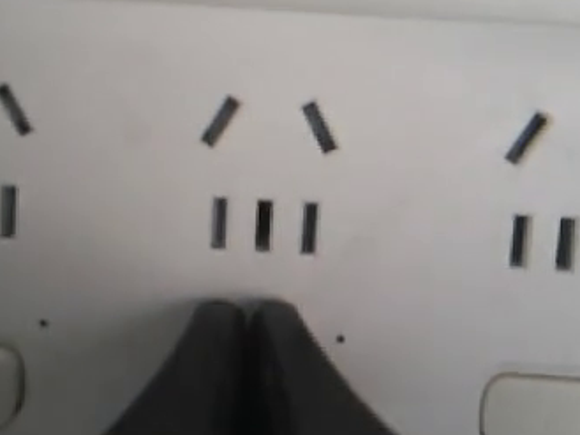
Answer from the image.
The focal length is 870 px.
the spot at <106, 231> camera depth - 0.118 meters
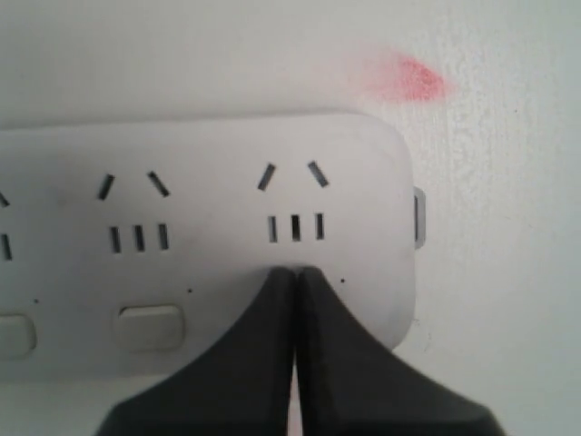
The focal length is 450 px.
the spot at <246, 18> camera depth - 0.112 meters
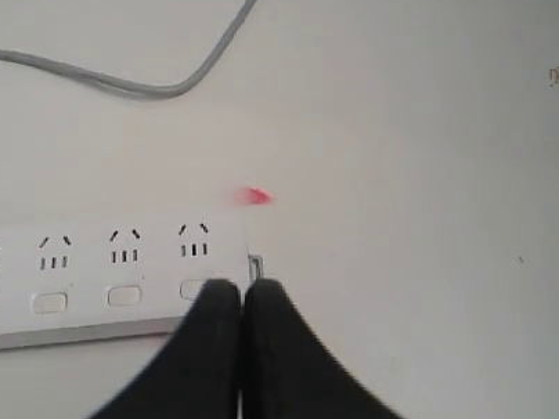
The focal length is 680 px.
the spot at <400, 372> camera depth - 0.406 meters
